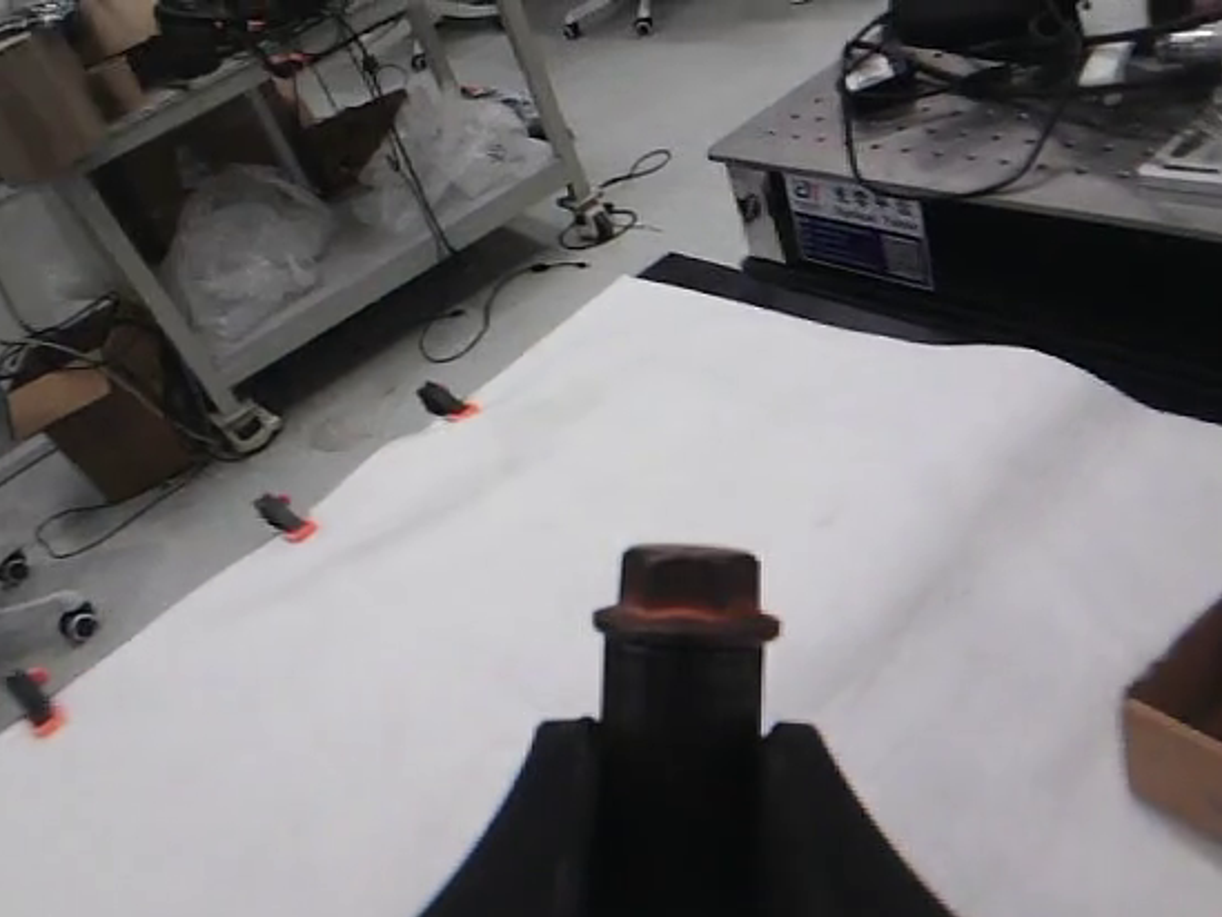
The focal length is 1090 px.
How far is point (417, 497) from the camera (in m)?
0.678
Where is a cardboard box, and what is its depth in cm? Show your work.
Location: (103, 412)
Opposite edges: (65, 333), (136, 493)
Size in the image = sqrt((136 - 65)^2 + (493 - 333)^2) = 175 px
Actual size: about 37.0 cm
Distance = focal length * actual size / size in the image = 1090 * 37.0 / 175 = 230.5 cm
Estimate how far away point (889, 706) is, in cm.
44.7
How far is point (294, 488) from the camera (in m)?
2.264
